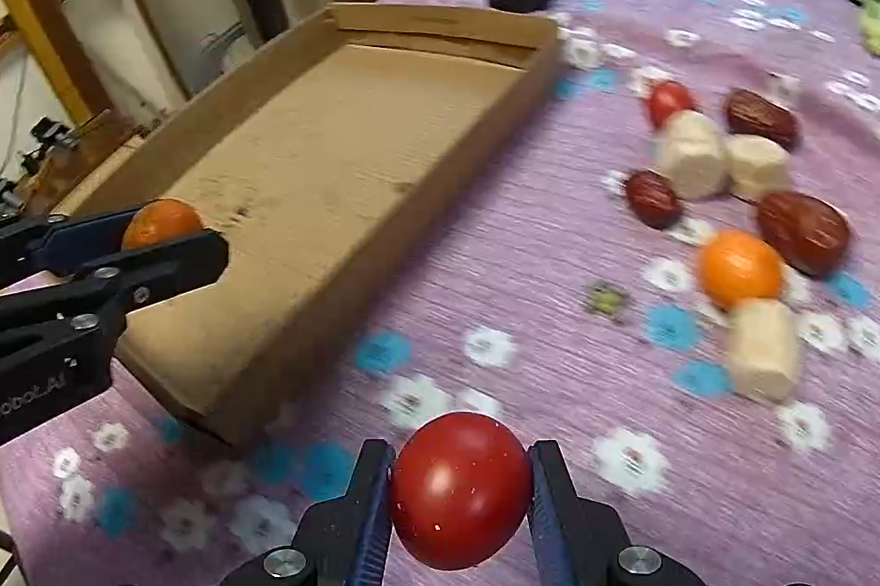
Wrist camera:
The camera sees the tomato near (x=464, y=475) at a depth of 10.5 cm.
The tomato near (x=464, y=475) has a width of 2.9 cm.
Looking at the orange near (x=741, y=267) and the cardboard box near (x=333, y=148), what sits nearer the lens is the orange.
